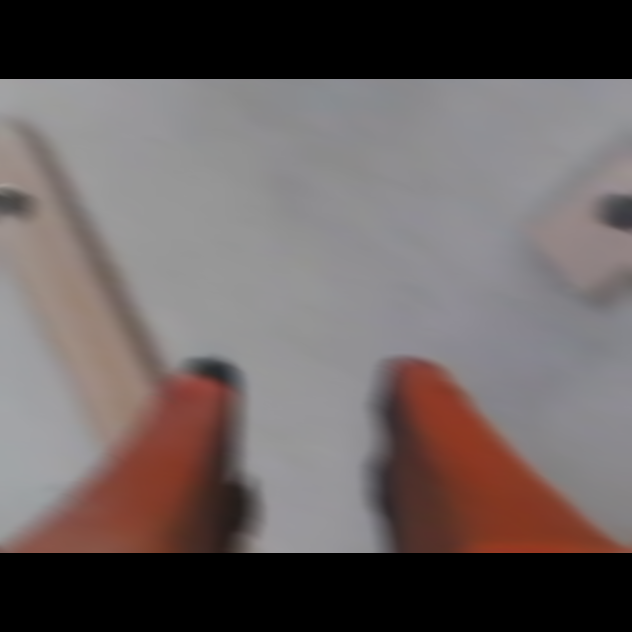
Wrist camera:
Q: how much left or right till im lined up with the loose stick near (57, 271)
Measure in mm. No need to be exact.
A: left: 61
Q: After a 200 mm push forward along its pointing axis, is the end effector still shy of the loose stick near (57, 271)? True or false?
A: false
